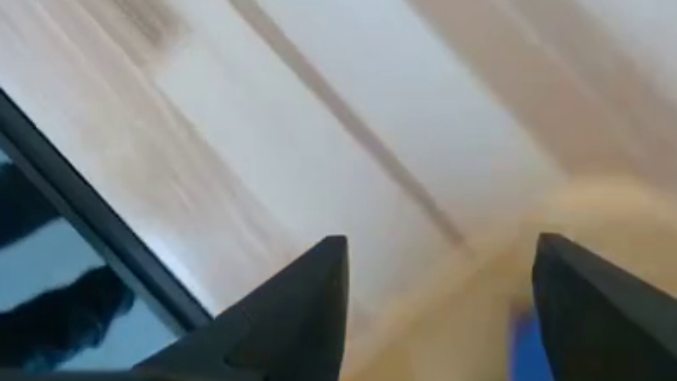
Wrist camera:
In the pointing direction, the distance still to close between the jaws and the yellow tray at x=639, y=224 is 64mm.
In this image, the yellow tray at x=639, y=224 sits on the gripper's right.
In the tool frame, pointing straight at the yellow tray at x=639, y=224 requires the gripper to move down.
